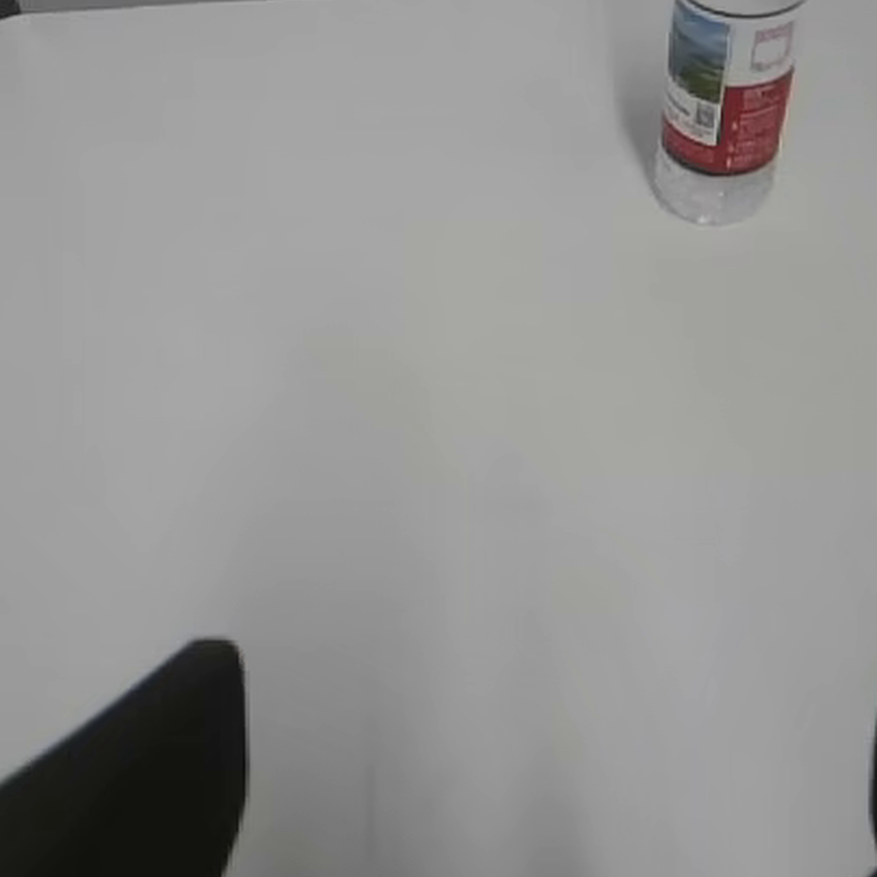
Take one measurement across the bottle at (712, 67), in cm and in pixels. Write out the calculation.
Real size ≈ 5.8 cm
Endpoints: (670, 59), (792, 83)
Size in pixels = √((792 − 670)² + (83 − 59)²) = 124 px
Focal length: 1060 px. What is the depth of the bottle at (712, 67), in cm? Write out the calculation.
Depth = focal length × real size ÷ size in pixels = 1060 × 5.8 ÷ 124 = 49.6 cm
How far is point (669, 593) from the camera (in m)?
0.416
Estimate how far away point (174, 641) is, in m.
0.406
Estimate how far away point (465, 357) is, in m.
0.500
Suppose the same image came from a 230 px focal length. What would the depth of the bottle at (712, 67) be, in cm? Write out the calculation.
Depth = focal length × real size ÷ size in pixels = 230 × 5.8 ÷ 124 = 10.8 cm
